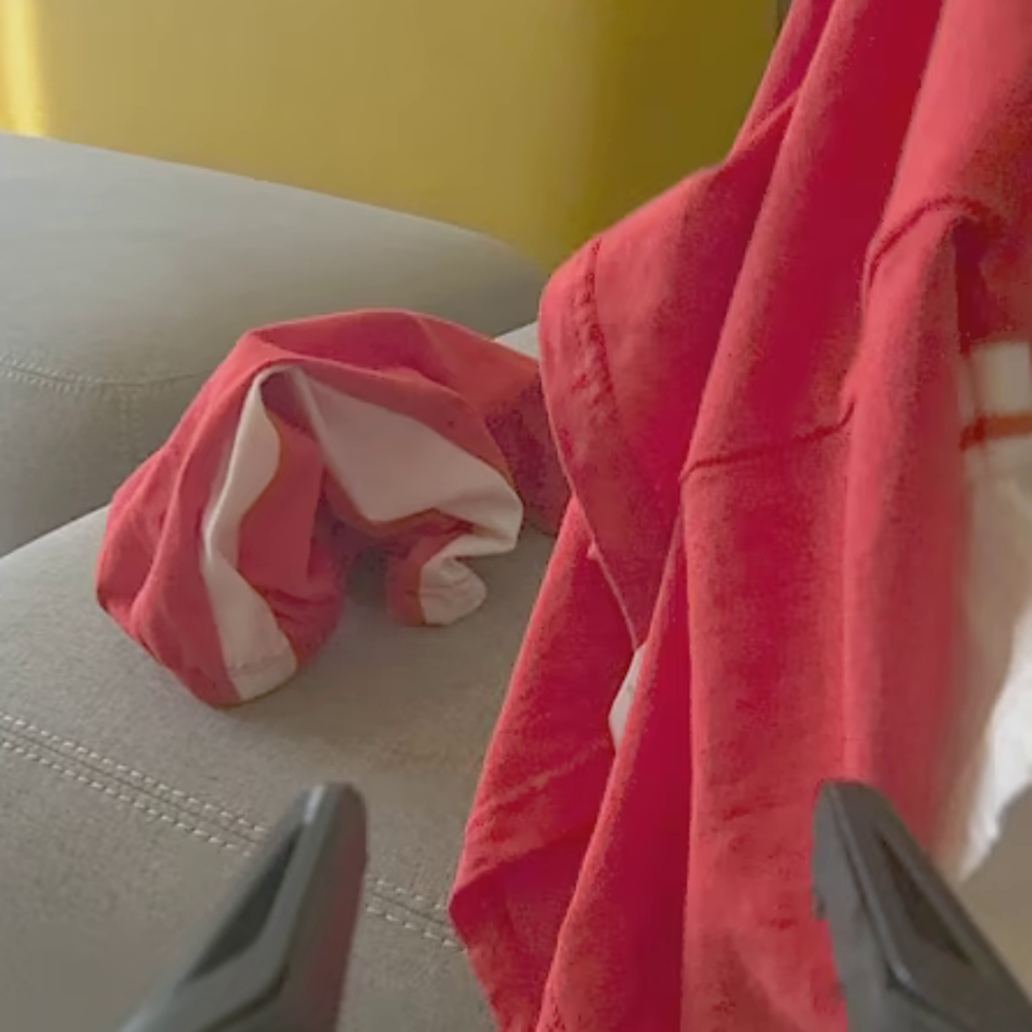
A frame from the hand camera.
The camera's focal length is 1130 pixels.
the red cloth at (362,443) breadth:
16.6 cm
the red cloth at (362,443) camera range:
37.7 cm
